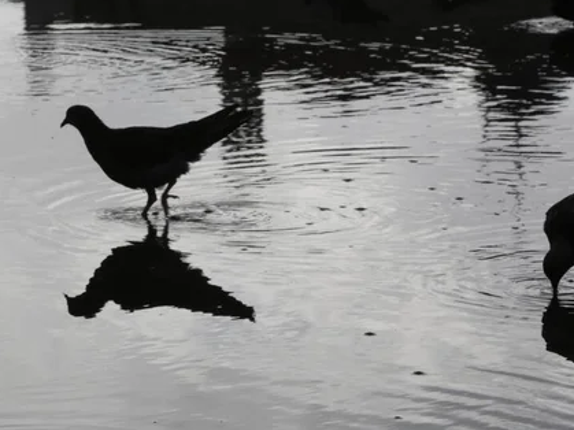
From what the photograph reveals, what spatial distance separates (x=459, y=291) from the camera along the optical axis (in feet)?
26.0

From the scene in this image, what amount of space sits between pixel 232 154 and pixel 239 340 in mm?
3770

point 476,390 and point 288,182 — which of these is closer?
point 476,390

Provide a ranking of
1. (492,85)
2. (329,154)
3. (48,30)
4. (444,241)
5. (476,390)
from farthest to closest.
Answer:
1. (48,30)
2. (492,85)
3. (329,154)
4. (444,241)
5. (476,390)

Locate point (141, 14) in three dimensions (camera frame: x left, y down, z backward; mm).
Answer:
(1550, -2142, -17124)

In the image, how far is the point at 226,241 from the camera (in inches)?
349

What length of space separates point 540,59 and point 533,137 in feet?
11.4

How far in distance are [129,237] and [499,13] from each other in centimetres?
914

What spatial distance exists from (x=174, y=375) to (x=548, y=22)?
35.7 ft

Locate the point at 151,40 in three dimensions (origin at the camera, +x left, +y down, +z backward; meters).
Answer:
(1.30, -1.68, -15.39)

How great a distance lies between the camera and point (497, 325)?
7.44 meters

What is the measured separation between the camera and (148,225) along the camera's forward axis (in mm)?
9333

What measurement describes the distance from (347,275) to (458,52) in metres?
6.94

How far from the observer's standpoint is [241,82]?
13.3 metres

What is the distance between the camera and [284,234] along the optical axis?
351 inches

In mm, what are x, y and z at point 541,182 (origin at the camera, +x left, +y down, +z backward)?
(-1583, -200, -9968)

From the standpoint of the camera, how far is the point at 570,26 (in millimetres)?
16511

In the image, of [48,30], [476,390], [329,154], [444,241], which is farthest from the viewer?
[48,30]

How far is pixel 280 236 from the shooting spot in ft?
29.2

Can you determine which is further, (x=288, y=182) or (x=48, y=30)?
(x=48, y=30)

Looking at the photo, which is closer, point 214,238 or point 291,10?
point 214,238

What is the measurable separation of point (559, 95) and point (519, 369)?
6319mm

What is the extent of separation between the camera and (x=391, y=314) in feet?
24.9
